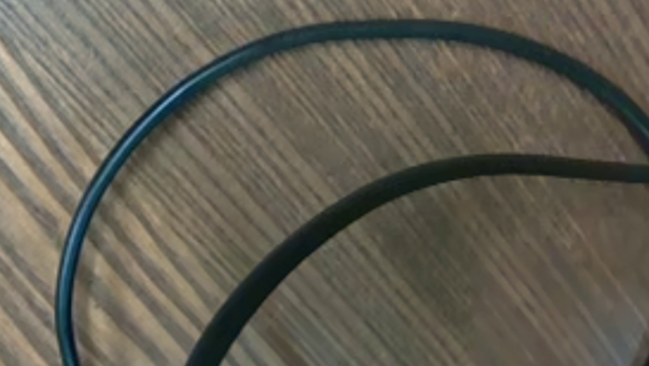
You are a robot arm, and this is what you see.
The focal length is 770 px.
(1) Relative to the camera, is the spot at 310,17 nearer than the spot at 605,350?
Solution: Yes.
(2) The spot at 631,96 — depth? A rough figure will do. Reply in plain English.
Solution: The depth is 17 centimeters.
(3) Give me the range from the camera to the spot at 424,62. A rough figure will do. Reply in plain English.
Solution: Roughly 16 centimeters.
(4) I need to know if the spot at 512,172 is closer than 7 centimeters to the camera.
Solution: No.
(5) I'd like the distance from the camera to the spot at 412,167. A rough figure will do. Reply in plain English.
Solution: The depth is 17 centimeters.
